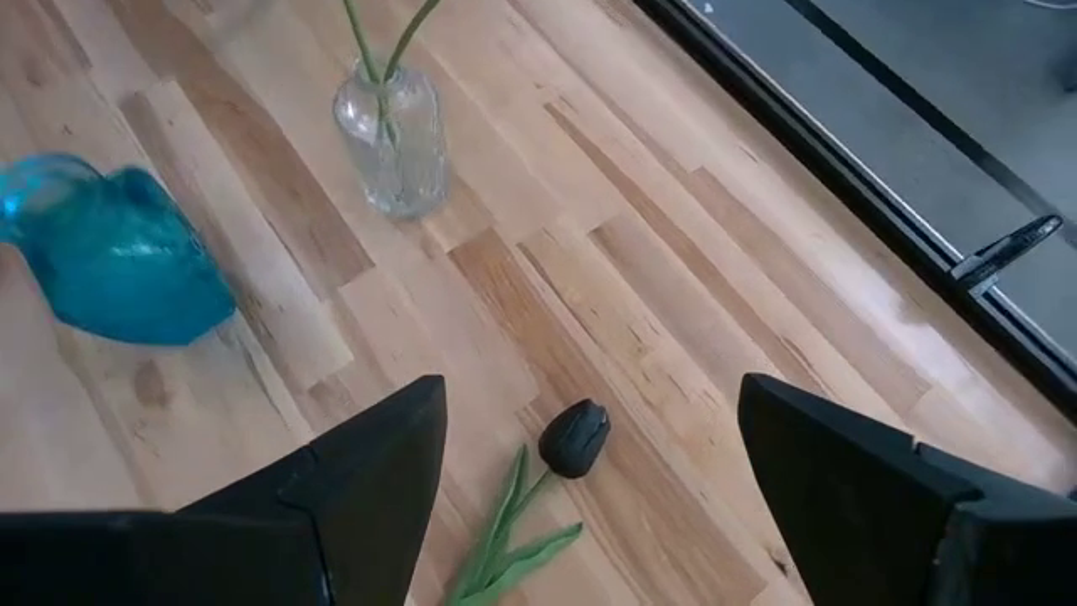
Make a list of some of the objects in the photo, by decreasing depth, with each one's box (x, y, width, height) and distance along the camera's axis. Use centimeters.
clear glass vase: [333, 62, 115, 157], 32.0 cm
black tulip: [538, 399, 73, 79], 31.8 cm
green flower stem: [478, 468, 76, 119], 31.1 cm
blue glass pitcher: [0, 155, 236, 190], 25.9 cm

